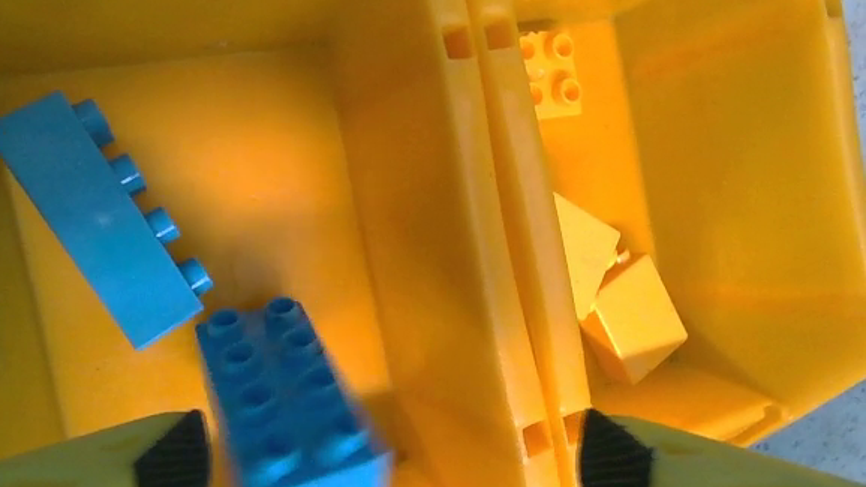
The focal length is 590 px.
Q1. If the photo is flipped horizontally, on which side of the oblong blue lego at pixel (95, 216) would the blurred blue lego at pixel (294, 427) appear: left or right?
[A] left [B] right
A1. A

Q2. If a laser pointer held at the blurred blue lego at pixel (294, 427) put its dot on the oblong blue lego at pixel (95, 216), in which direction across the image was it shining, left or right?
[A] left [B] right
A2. A

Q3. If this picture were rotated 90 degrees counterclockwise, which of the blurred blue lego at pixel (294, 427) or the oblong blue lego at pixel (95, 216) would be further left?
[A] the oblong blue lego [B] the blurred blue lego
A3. A

